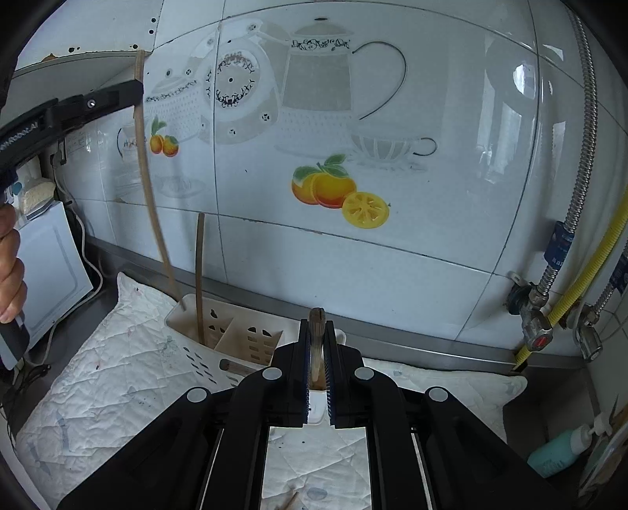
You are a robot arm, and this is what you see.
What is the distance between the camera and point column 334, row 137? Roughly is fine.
0.20 m.
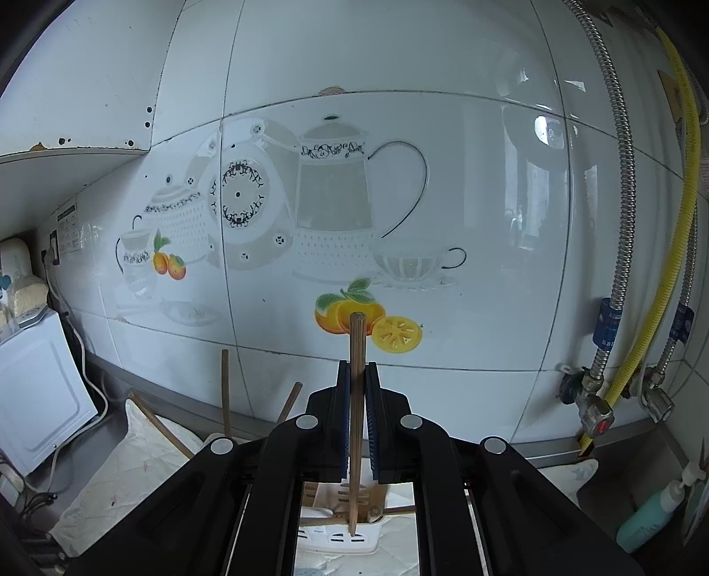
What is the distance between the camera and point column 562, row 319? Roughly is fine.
0.21 m.
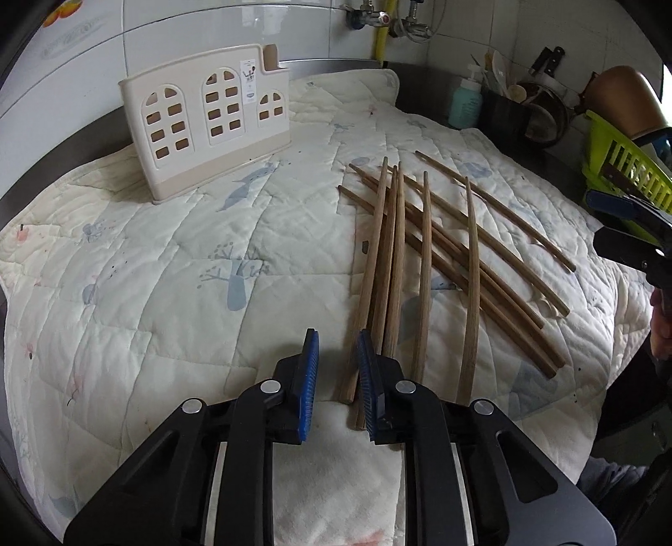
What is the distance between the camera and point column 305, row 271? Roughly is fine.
0.17 m.
